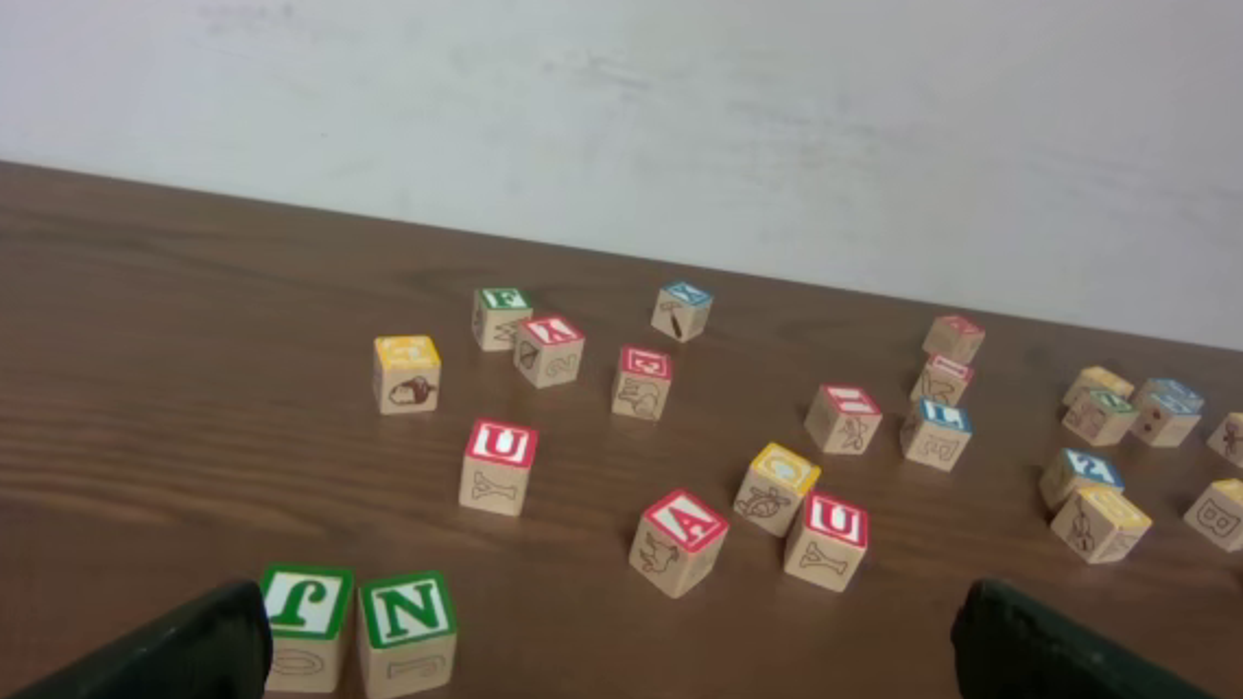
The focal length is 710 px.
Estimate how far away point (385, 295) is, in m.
0.484
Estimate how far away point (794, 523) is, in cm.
35.1
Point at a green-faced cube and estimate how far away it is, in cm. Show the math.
Location: (306, 590)
Opposite edges: (308, 566), (308, 691)
Span in pixels = 691 - 566 = 125 px
Actual span: about 4.2 cm
Distance = focal length * actual span / span in pixels = 710 * 4.2 / 125 = 23.9 cm
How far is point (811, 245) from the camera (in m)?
0.639
